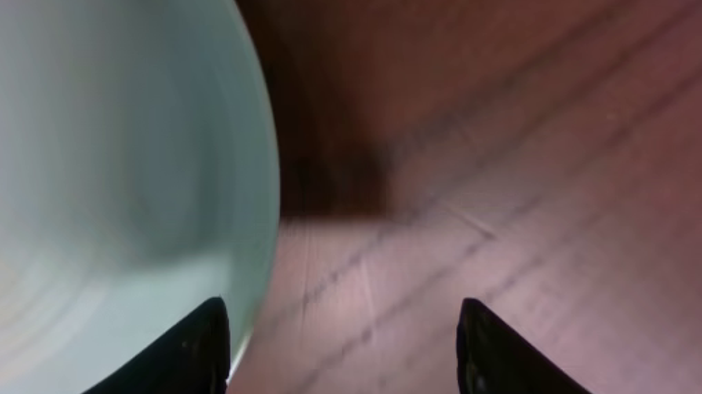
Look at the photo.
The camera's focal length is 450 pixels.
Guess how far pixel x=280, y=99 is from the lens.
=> Approximately 0.117 meters.
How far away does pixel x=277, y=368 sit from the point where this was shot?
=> Somewhere near 0.141 meters.
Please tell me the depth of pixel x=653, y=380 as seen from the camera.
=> Looks like 0.147 meters.
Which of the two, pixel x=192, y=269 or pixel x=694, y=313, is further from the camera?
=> It would be pixel x=694, y=313.
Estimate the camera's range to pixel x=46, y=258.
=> Pixel x=46, y=258 sits about 0.115 meters away.
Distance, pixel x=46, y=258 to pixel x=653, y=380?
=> The distance is about 0.183 meters.
